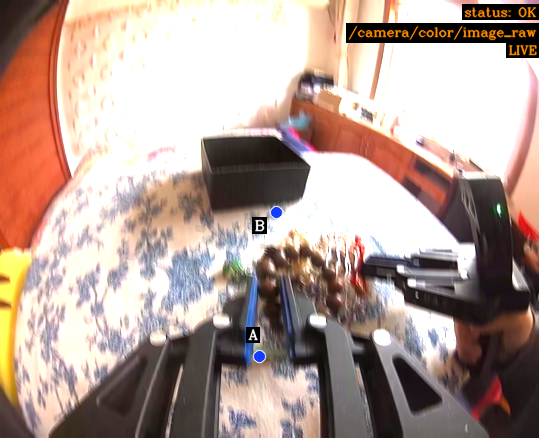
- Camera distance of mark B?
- From the viewpoint of this photo, mark B is 27 centimetres away.
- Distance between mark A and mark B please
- Straight-line distance, mark A to mark B: 18 centimetres.
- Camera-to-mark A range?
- As far as I can tell, mark A is 14 centimetres from the camera.
